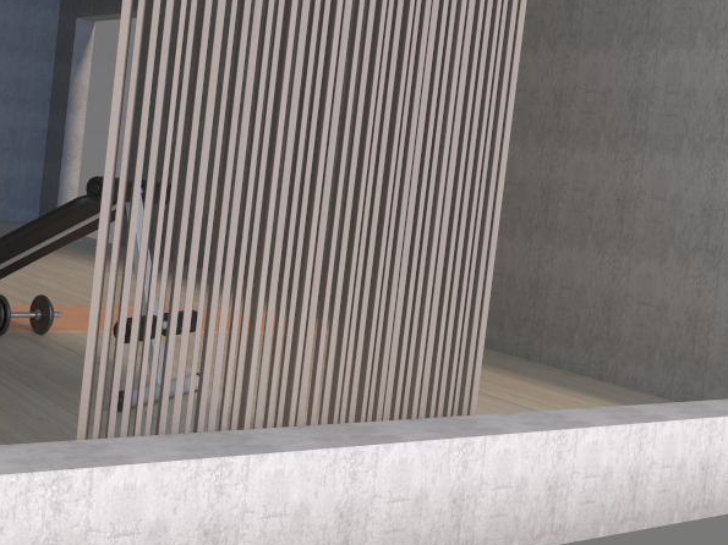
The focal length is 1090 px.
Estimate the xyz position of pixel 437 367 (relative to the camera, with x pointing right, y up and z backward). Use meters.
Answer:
(0.19, -0.24, -2.79)

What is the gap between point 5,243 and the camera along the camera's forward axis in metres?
3.81

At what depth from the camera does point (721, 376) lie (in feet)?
15.5

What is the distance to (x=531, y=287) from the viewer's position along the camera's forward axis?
223 inches

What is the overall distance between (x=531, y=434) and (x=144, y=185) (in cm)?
177

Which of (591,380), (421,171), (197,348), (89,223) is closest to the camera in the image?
(197,348)

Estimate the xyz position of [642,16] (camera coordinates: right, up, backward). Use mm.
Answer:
(1345, 1236, -5138)

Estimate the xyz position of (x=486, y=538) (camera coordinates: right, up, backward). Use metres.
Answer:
(0.30, -0.66, -2.69)

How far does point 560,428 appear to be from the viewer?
282 centimetres

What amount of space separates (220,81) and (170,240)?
625cm

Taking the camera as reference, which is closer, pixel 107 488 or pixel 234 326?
pixel 107 488

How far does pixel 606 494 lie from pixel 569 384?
2143mm

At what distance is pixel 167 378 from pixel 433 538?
0.75 m

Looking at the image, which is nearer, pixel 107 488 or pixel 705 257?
pixel 107 488

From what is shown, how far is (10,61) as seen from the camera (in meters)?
10.8

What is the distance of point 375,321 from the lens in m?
2.65

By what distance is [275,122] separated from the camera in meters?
2.43

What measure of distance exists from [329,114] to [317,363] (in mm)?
583

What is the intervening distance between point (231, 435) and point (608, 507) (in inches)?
45.6

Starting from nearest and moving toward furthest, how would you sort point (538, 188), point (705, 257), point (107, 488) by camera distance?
point (107, 488)
point (705, 257)
point (538, 188)

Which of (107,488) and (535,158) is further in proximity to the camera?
(535,158)

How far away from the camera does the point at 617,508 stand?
2985 millimetres

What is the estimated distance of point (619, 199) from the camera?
17.1 ft
